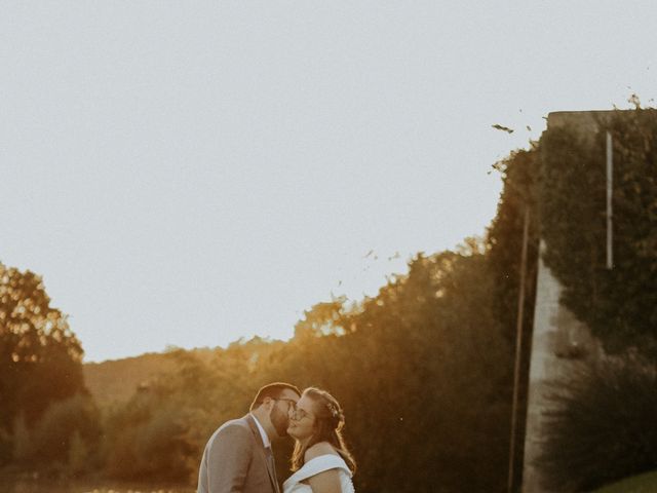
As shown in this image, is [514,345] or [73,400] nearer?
[514,345]

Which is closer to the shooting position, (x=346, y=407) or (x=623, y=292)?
(x=623, y=292)

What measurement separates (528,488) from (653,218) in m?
5.16

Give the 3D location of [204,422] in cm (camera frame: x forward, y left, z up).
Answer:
(2589, 265, -377)

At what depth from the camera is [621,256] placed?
19250 mm

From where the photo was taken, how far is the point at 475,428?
23578mm

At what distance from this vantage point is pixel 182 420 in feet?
102

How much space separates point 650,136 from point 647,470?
6460 mm

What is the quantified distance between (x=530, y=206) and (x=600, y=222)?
2.35 m

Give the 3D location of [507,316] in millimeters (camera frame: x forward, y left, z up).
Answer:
(23297, -3453, -1355)

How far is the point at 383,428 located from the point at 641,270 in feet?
19.6

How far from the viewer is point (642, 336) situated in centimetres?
1873

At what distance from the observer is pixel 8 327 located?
41094 millimetres

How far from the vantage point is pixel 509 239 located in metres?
22.8

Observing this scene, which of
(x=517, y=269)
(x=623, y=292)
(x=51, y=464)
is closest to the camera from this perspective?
(x=623, y=292)

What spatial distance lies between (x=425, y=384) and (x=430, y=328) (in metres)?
3.97

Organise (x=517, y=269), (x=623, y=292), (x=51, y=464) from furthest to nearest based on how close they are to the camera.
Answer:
(x=51, y=464), (x=517, y=269), (x=623, y=292)

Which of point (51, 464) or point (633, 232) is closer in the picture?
point (633, 232)

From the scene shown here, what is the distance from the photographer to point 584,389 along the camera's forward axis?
52.6 ft

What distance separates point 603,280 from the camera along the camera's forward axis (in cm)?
1945

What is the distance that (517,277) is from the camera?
74.2ft

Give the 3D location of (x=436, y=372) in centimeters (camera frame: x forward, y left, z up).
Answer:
(2381, -213, -248)

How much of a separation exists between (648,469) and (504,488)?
8606mm
